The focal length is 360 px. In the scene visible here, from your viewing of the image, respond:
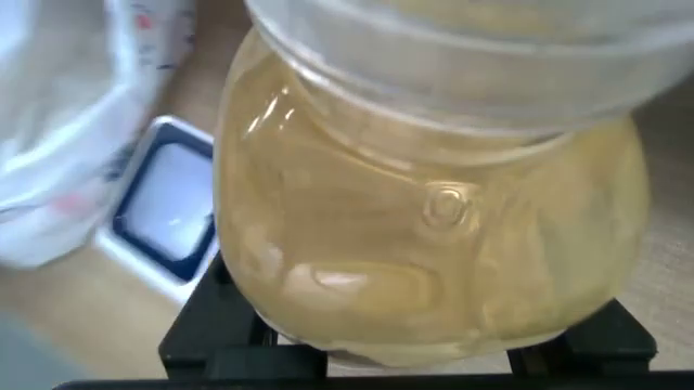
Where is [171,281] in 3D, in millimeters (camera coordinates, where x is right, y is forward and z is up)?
(-122, 243, -62)

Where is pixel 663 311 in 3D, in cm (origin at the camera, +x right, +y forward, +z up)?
(19.1, 21.3, -7.3)

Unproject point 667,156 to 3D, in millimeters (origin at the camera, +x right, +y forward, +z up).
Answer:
(223, 245, 25)

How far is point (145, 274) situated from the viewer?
0.818 ft

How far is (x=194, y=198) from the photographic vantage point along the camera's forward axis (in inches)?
10.10

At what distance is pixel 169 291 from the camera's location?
0.246m

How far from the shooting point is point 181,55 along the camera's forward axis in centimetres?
32.4

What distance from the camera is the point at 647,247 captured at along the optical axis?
22.7 centimetres

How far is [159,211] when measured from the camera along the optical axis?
25.8 cm

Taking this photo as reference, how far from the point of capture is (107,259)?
0.262 meters

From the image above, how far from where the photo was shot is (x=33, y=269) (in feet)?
0.877

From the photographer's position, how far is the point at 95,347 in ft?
0.794
